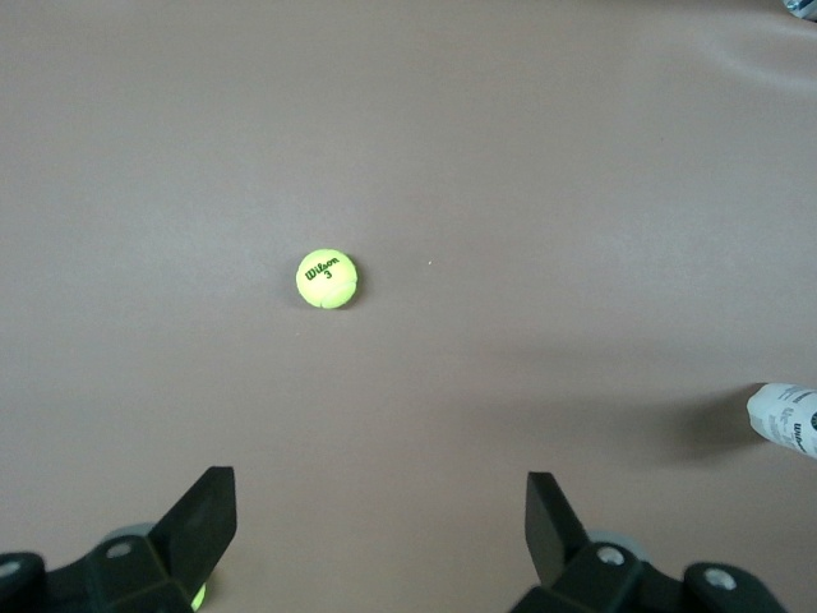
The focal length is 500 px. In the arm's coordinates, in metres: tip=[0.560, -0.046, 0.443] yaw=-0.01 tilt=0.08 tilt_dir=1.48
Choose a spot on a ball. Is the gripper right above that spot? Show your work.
Ball: pixel (327, 273)
Spot straight below the gripper: (403, 361)
Gap right in the image ≈ -0.080 m
Gap up in the image ≈ 0.104 m
Image right, in the arm's axes = (cos(yaw), sin(yaw)) = (cos(-0.01), sin(-0.01)) = (1.000, -0.010)
Image up, in the arm's axes = (-sin(yaw), cos(yaw)) = (0.010, 1.000)
Move = gap right * image right + gap up * image up = -0.080 * (1.000, -0.010) + 0.104 * (0.010, 1.000) = (-0.079, 0.105) m
Goal = tip + move = (0.560, -0.046) + (-0.079, 0.105) = (0.481, 0.059) m
Distance to move = sqrt((-0.079)^2 + 0.105^2) = 0.131 m
Lined up (within 0.02 m)? 0.131 >= 0.02, so no
